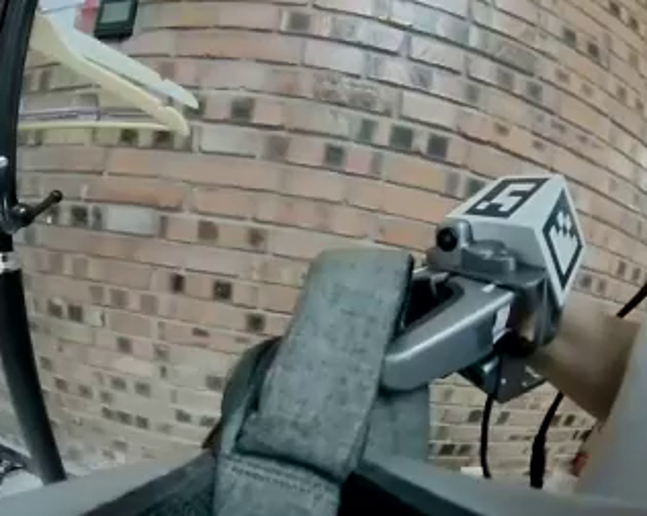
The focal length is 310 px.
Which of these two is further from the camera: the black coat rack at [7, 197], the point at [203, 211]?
The point at [203, 211]
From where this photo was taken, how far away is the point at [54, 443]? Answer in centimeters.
32.8 centimetres
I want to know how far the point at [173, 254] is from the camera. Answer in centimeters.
60.0 centimetres
